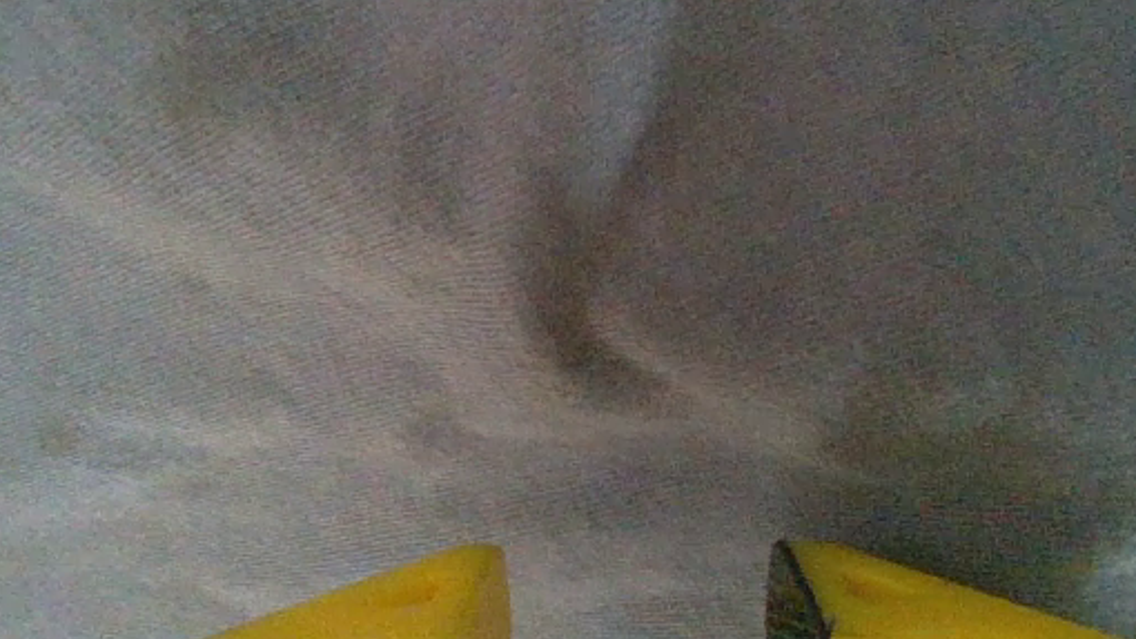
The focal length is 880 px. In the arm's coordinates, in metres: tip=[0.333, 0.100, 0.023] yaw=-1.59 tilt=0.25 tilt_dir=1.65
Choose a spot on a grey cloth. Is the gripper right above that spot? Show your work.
Grey cloth: pixel (627, 154)
Where the gripper would land: (665, 501)
Gap right in the picture ≈ -0.004 m
Gap up in the picture ≈ 0.044 m
Picture right, in the arm's axes = (cos(yaw), sin(yaw)) = (cos(-1.59), sin(-1.59)) = (-0.019, -1.000)
Picture up, in the arm's axes = (-sin(yaw), cos(yaw)) = (1.000, -0.019)
Move = gap right × picture right + gap up × picture up = -0.004 × (-0.019, -1.000) + 0.044 × (1.000, -0.019) = (0.044, 0.003) m
New position = tip + move = (0.333, 0.100) + (0.044, 0.003) = (0.377, 0.103) m
Length of the move = √(0.044² + 0.003²) = 0.044 m
Lined up (within 0.02 m)? 0.044 ≥ 0.02, so no
